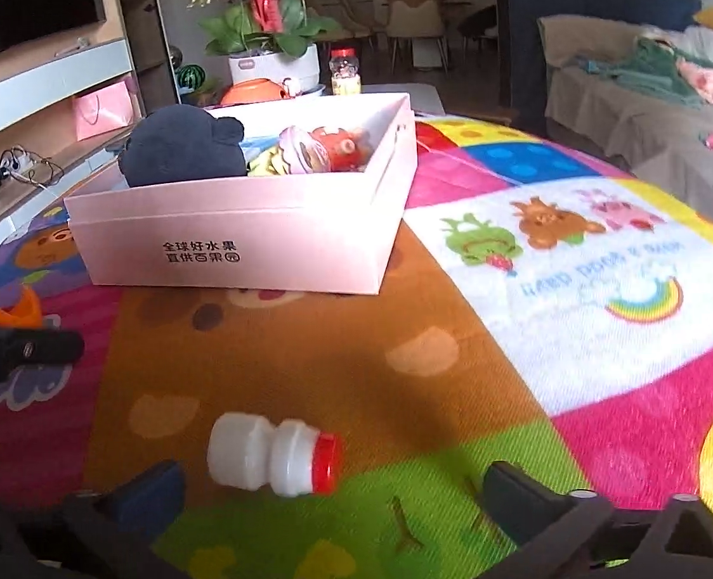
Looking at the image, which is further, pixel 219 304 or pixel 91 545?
pixel 219 304

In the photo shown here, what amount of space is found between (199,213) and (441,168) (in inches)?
8.79

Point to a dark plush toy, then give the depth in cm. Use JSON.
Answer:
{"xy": [180, 146], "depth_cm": 25.0}

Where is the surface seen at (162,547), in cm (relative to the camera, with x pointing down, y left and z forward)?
(8.9, 6.8, 13.7)

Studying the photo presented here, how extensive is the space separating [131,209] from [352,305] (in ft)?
0.45

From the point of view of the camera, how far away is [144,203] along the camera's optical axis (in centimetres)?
24.4

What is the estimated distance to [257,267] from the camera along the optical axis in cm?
25.3

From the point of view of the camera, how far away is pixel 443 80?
3.54m

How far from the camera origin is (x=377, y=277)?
243mm

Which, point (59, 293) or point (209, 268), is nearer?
point (209, 268)

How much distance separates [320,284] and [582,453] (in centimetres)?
15.5

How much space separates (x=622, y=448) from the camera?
0.15 meters

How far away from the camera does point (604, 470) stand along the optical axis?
148 millimetres

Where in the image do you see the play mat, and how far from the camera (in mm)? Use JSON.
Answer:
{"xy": [453, 381], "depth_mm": 194}

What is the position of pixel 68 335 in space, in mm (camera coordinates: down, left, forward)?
(18, 135, 191)

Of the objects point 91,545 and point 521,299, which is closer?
point 91,545

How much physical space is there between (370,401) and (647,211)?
261mm

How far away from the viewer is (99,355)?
9.03 inches

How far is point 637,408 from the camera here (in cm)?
16.9
